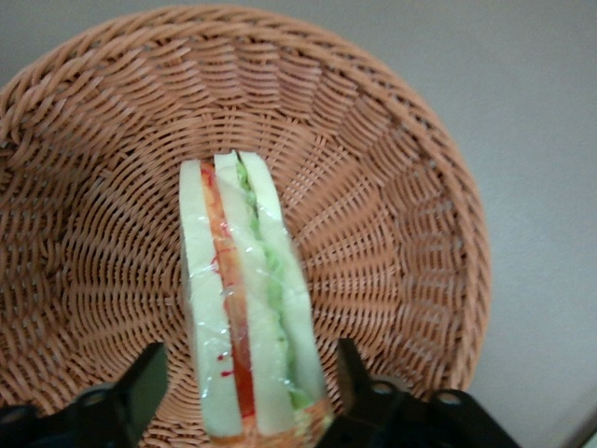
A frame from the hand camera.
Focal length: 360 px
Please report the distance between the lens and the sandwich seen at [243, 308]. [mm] 138
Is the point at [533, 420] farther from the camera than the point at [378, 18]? yes
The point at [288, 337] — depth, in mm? 135
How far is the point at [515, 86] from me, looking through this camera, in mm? 236
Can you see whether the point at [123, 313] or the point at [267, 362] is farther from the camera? point at [123, 313]
